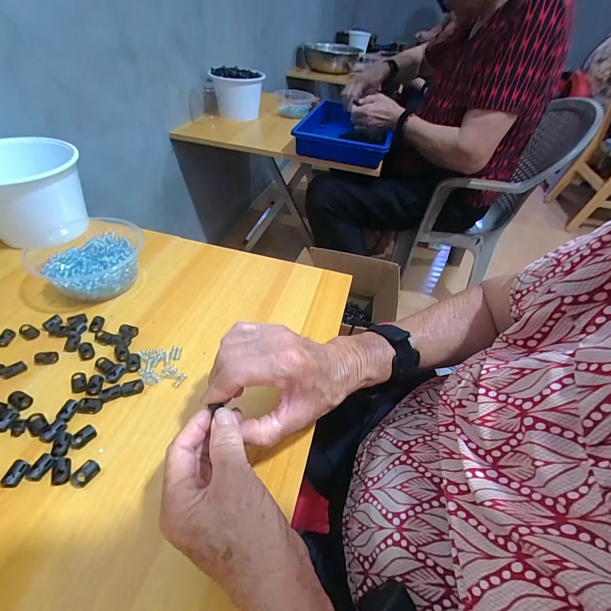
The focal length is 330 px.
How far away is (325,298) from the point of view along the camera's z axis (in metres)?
0.475

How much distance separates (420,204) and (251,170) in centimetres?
76.5

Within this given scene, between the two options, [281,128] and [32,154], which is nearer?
[32,154]

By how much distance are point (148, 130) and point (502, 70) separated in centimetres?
82.6

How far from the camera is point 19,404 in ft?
1.050

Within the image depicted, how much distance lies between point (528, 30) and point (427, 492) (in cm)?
84.0

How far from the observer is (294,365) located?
24.4 cm

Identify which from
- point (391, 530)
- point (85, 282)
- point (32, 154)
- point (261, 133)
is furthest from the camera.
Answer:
point (261, 133)

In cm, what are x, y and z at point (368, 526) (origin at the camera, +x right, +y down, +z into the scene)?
(5.5, 19.2, 28.3)

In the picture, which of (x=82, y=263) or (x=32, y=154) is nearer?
(x=82, y=263)

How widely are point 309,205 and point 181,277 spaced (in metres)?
0.528

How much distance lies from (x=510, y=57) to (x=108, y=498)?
37.40 inches

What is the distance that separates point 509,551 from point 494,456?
0.052 metres

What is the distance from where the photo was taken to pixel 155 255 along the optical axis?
0.517m

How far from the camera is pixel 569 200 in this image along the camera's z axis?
1785mm

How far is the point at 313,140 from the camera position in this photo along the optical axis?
809 millimetres

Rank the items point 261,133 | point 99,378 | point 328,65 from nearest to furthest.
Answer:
point 99,378, point 261,133, point 328,65

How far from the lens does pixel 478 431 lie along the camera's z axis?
23.1 centimetres

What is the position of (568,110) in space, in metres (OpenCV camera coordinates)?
(0.721, -0.537, 0.894)

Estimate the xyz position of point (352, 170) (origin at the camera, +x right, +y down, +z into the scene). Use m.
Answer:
(0.121, -0.348, 0.841)

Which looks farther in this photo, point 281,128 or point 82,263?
point 281,128

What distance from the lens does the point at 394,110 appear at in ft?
2.721

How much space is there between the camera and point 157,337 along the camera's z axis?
1.305ft
